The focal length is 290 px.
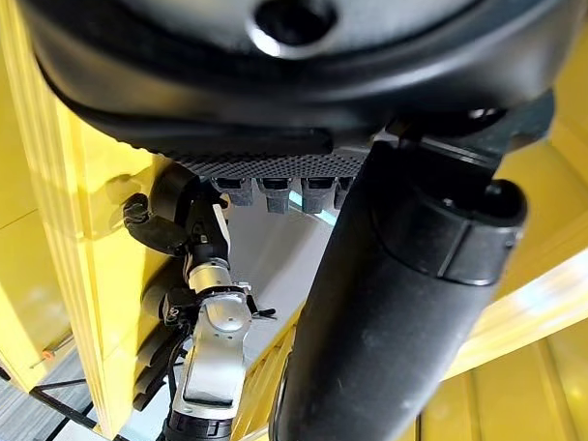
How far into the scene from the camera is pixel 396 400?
66 mm

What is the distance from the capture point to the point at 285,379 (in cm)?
8.8

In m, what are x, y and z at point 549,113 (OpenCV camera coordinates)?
(0.044, -0.018, 0.050)

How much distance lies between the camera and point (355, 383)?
6.7 centimetres

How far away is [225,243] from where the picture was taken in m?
0.363

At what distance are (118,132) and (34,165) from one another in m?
0.311

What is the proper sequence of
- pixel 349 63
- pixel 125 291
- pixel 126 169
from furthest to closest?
pixel 125 291
pixel 126 169
pixel 349 63

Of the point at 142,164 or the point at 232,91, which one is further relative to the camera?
the point at 142,164

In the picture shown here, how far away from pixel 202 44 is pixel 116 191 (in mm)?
353

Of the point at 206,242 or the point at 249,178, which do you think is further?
the point at 206,242

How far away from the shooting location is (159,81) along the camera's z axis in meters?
0.049

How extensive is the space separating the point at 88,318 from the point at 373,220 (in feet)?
1.718

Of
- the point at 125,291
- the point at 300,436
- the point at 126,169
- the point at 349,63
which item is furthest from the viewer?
the point at 125,291

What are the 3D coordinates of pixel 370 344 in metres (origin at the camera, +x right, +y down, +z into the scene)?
(0.017, 0.027, 0.062)

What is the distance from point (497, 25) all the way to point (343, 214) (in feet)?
0.130

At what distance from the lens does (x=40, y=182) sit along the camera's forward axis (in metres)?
0.301

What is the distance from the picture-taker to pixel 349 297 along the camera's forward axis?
6.2 centimetres

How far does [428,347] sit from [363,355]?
1.4 cm

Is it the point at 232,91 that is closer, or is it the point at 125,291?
the point at 232,91

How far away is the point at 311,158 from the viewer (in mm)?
76

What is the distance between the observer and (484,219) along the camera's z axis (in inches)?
1.94

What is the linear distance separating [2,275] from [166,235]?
55.1 cm

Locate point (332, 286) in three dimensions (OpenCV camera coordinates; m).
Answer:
(0.009, 0.015, 0.066)
